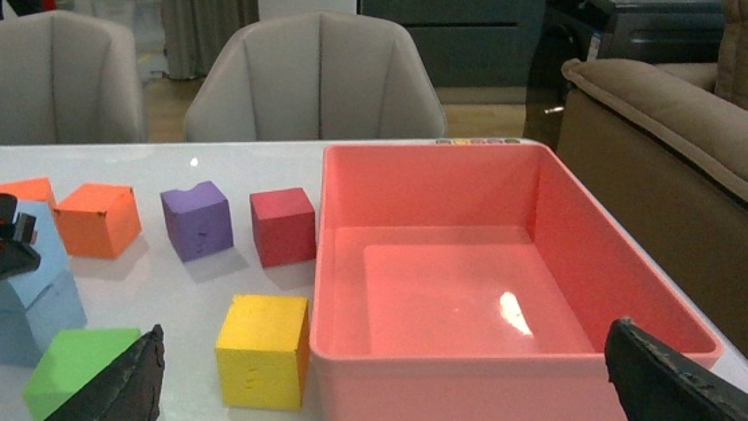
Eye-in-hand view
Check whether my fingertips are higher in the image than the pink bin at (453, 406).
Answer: Yes.
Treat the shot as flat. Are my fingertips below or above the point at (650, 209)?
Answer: Below.
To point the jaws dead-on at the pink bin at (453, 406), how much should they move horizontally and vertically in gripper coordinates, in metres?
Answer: right by 0.075 / down by 0.198
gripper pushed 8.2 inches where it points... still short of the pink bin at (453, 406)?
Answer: No.
